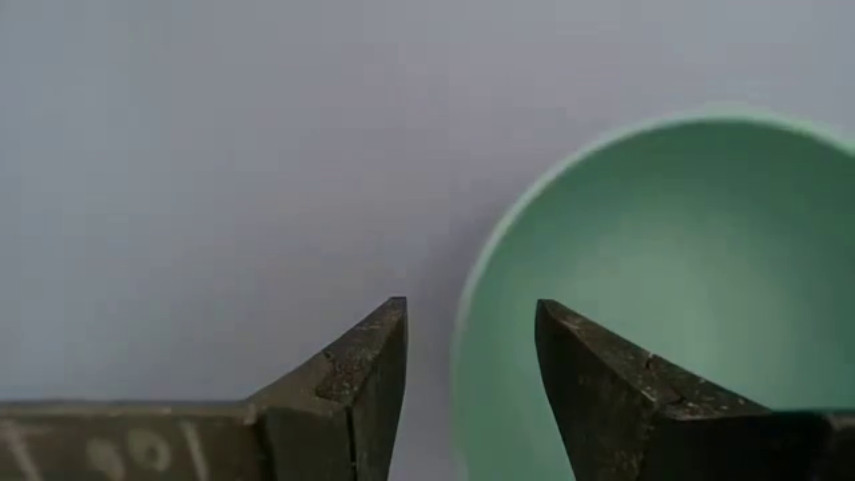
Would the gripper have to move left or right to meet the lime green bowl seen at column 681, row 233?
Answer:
It's right for the lime green bowl seen at column 681, row 233.
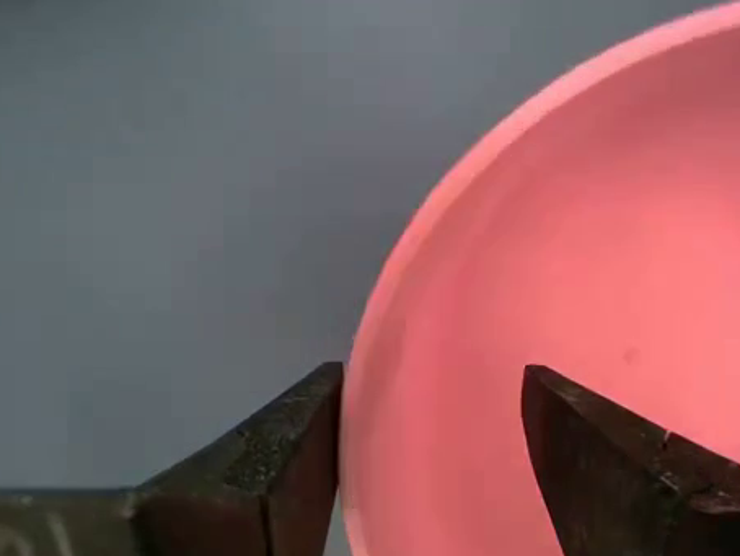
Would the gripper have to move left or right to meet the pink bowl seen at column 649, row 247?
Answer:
It's right for the pink bowl seen at column 649, row 247.
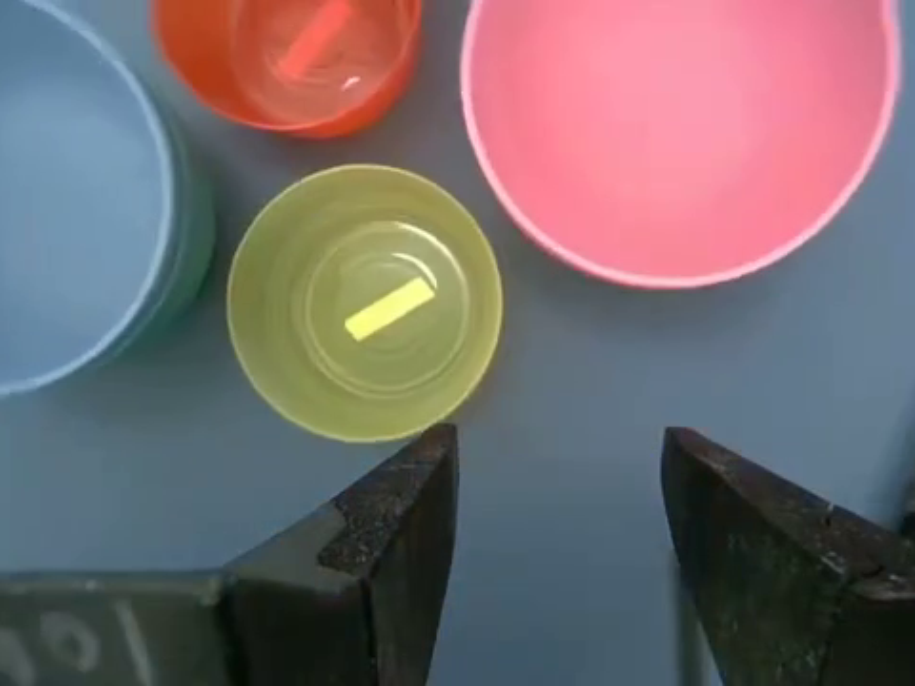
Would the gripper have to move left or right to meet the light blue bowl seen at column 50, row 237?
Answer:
It's left for the light blue bowl seen at column 50, row 237.
